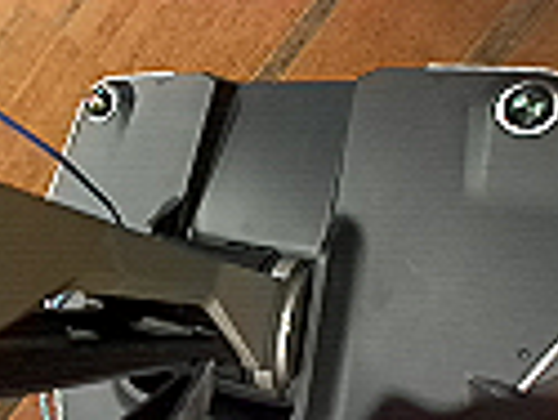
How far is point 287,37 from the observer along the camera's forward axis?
31.85 inches

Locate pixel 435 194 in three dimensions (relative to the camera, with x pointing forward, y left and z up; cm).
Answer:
(39.7, -15.4, 1.5)

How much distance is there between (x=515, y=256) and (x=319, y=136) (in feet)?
0.799

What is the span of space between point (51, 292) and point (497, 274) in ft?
1.174

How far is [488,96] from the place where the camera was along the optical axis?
0.401 meters

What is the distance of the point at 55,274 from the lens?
0.181 m

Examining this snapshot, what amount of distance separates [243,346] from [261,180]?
23.1 cm

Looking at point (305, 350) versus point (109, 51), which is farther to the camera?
point (109, 51)

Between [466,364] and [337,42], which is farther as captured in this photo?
[337,42]

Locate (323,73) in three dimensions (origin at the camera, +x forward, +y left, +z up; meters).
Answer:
(0.768, -0.085, 0.260)

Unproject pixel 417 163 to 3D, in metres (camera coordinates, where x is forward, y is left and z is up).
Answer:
(0.407, -0.140, 0.048)

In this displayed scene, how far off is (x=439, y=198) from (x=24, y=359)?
0.354 meters

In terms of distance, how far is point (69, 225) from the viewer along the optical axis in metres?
0.185

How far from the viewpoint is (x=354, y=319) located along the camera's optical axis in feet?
1.259

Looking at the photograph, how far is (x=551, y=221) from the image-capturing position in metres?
0.366

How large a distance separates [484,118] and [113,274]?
1.203ft

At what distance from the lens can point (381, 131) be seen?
1.391ft

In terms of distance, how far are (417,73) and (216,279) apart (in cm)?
30.7

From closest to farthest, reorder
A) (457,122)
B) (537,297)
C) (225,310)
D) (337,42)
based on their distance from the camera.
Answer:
(225,310), (537,297), (457,122), (337,42)

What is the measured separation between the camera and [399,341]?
373 millimetres

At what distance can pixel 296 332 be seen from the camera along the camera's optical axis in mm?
369

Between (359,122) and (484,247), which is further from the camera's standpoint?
(359,122)

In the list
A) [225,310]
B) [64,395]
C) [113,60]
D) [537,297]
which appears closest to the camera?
[225,310]
